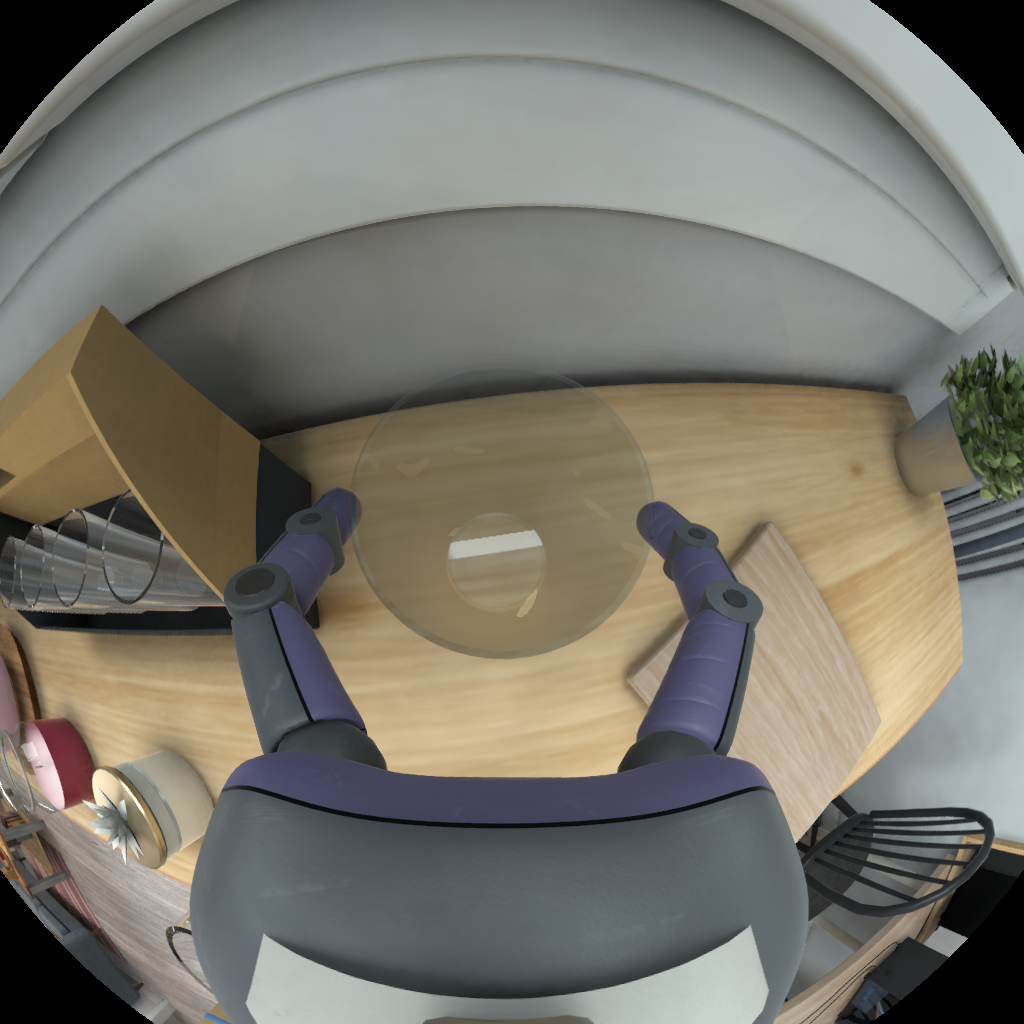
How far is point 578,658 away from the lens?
0.715 ft

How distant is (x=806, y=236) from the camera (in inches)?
4.65

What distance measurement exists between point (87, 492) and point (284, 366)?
0.174 meters

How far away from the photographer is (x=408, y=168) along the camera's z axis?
9.0 cm

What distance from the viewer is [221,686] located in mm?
195

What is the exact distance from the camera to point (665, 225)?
14.1 centimetres

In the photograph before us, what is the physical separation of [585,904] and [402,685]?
0.215 meters

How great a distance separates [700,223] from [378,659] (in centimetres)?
31.0

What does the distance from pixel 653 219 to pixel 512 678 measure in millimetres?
266

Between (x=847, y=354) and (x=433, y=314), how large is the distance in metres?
0.401

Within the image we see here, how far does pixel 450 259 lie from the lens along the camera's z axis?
0.504 ft

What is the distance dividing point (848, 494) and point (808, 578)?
0.125 m

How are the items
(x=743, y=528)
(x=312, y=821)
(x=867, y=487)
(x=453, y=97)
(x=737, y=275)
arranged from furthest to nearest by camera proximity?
(x=867, y=487) > (x=743, y=528) > (x=737, y=275) > (x=453, y=97) > (x=312, y=821)

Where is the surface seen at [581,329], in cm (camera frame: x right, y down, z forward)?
(4.5, -11.9, 22.3)

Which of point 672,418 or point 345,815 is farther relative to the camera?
point 672,418

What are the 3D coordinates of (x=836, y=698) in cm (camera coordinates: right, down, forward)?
(26.6, 15.3, 20.0)

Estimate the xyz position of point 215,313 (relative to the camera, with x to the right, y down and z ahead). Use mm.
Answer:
(-158, -105, 136)

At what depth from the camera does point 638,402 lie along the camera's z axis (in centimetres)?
26.6

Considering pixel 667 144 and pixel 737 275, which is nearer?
pixel 667 144

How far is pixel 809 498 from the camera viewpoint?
257mm

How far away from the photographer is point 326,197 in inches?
3.61

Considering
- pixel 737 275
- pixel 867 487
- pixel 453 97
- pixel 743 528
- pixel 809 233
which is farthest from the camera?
pixel 867 487
